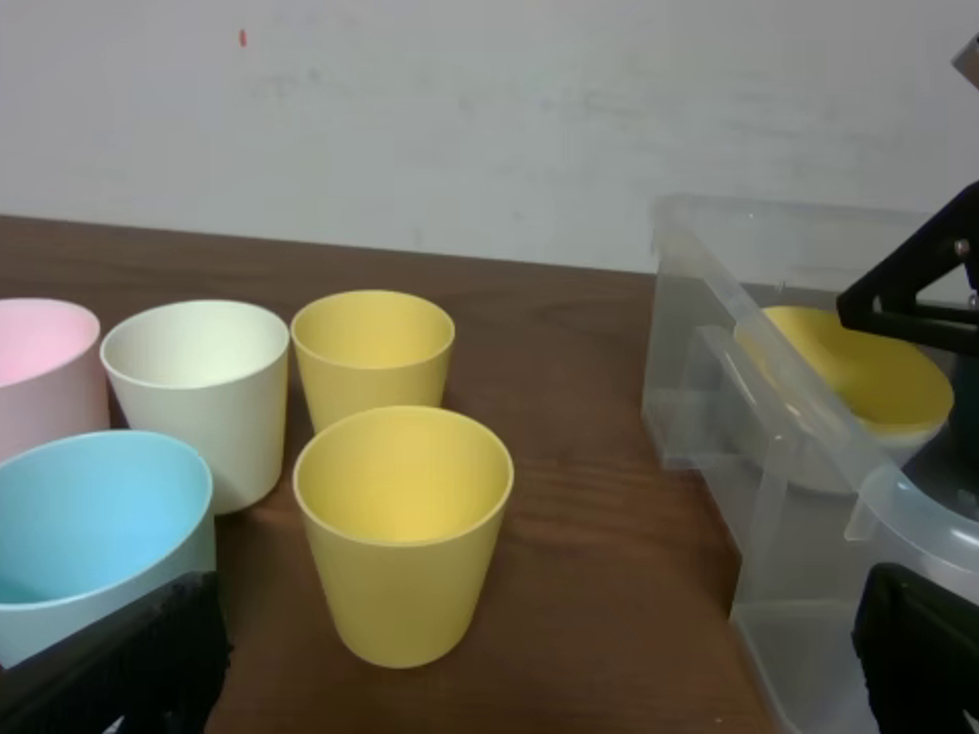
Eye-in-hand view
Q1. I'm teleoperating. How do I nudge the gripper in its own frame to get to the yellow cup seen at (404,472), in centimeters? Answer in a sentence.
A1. The fingertips will meet the yellow cup seen at (404,472) after a gripper-frame move of 5.0 cm left, 8.6 cm down and 15.5 cm forward.

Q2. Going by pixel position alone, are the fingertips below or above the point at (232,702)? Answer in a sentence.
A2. In the camera image, the fingertips are above the point at (232,702).

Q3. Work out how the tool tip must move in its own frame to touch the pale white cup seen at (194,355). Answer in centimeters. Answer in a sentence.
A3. You'd move 16.4 cm left, 6.5 cm down and 22.3 cm forward.

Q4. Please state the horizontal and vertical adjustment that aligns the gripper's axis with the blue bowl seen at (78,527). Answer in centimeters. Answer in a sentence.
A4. In the gripper's frame, pointing the fingers straight at the blue bowl seen at (78,527) calls for a shift of 16.3 cm left and 8.5 cm down.

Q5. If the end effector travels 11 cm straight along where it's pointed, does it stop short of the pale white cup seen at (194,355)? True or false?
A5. true

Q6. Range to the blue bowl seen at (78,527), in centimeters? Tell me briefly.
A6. Depth: 23.9 cm.

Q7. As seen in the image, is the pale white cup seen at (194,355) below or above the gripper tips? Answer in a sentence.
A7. In the image, the pale white cup seen at (194,355) is above the gripper tips.

